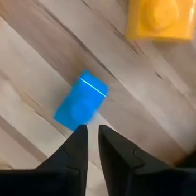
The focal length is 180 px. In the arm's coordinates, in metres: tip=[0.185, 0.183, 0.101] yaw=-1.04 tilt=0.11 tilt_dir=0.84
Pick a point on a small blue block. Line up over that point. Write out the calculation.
Small blue block: at (81, 105)
Going straight down, the gripper lands at: (90, 101)
Error right in the image ≈ -0.009 m
Error up in the image ≈ -0.004 m
Image right, in the arm's axes = (cos(yaw), sin(yaw)) = (cos(-1.04), sin(-1.04)) = (0.506, -0.862)
Image up, in the arm's axes = (-sin(yaw), cos(yaw)) = (0.862, 0.506)
Move = error right * image right + error up * image up = -0.009 * (0.506, -0.862) + (-0.004) * (0.862, 0.506) = (-0.008, 0.006) m
Goal = tip + move = (0.185, 0.183) + (-0.008, 0.006) = (0.177, 0.189) m
Length of the move = sqrt((-0.008)^2 + 0.006^2) = 0.010 m
Lined up to begin with (within 0.02 m)? 0.010 < 0.02, so yes
